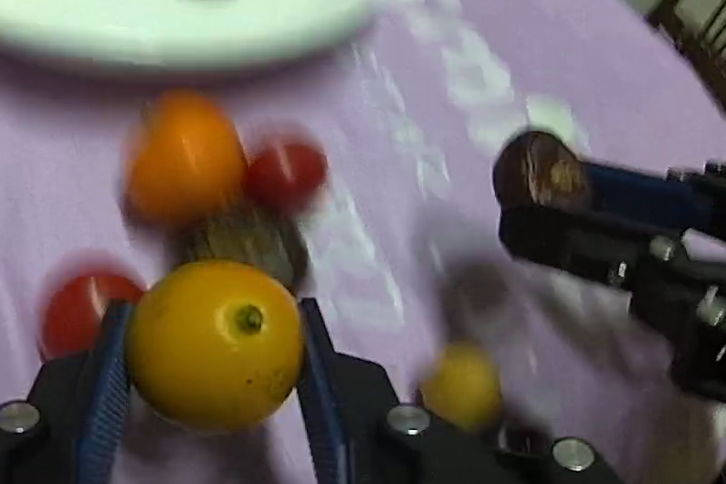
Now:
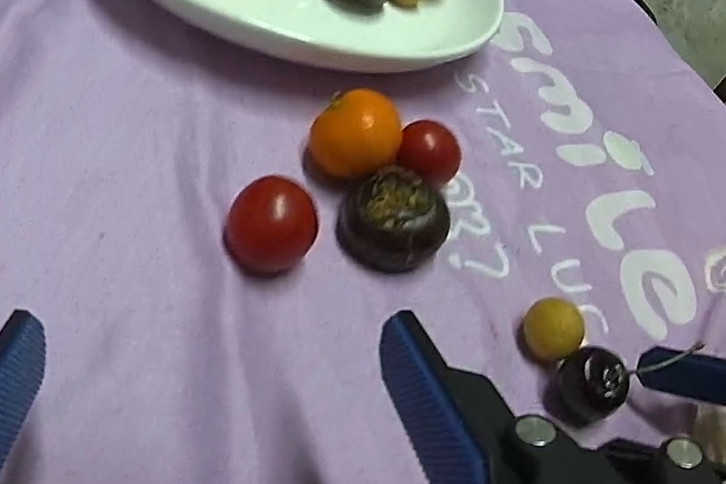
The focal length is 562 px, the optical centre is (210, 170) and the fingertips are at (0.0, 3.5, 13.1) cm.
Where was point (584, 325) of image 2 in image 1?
[499, 384]
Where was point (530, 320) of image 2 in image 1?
[430, 384]
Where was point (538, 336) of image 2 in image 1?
[440, 400]
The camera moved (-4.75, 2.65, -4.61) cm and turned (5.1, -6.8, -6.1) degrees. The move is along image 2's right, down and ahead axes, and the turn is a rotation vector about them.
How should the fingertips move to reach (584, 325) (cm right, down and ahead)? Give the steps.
Same point in image 1: (499, 384)
Lens distortion: noticeable, but triangulation still works here
With the camera's turn undone = (499, 384) rotated by (-5.1, 6.8, 6.1) degrees = (574, 499)
Shift in y = 499 - 325 = 174 px
Pixels from centre = 499 - 170 = 329 px
Depth = (focal length * move down - pixels from centre * move ahead) / shift = (562 * 2.65 - 329 * (-4.61)) / 174 = (1489.3 - (-1516.69)) / 174 = 3005.99 / 174 = 17.3 cm
Right of the camera ~ 14.3 cm
Down from the camera ~ 5.9 cm
Offset = (right, down, depth) - fingertips = (14.3, 5.9, 17.3) - (0.0, 3.5, 13.1) = (14.3, 2.4, 4.2) cm
Between the fingers? no
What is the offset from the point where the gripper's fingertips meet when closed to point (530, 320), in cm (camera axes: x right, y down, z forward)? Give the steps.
Same point in image 1: (430, 384)
Lens distortion: noticeable, but triangulation still works here
With the camera's turn undone = (430, 384) rotated by (-5.1, 6.8, 6.1) degrees = (493, 486)
Shift in y = 486 - 320 = 166 px
Pixels from centre = 486 - 170 = 316 px
Depth = (focal length * move down - pixels from centre * move ahead) / shift = (562 * 2.65 - 316 * (-4.61)) / 166 = (1489.3 - (-1456.76)) / 166 = 2946.06 / 166 = 17.7 cm
Right of the camera ~ 11.7 cm
Down from the camera ~ 5.5 cm
Offset = (right, down, depth) - fingertips = (11.7, 5.5, 17.7) - (0.0, 3.5, 13.1) = (11.7, 2.0, 4.6) cm
Between the fingers? no
